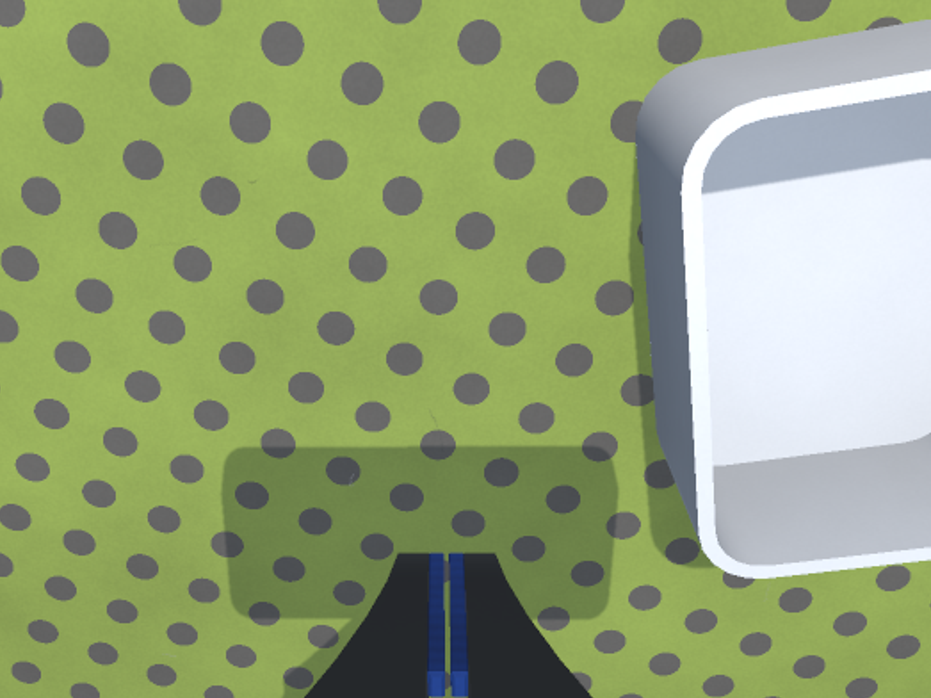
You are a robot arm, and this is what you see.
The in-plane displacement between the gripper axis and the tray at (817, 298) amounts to 2.9 inches to the right and 0.8 inches up.
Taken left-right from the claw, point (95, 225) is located 2.8 inches to the left.
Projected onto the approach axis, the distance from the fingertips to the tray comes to 2.3 inches.
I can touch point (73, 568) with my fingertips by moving 3.5 inches to the left, 2.2 inches down and 2.5 inches forward.
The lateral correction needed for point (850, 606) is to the right.
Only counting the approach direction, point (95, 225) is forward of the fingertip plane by 2.4 inches.
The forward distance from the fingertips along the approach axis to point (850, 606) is 2.5 inches.
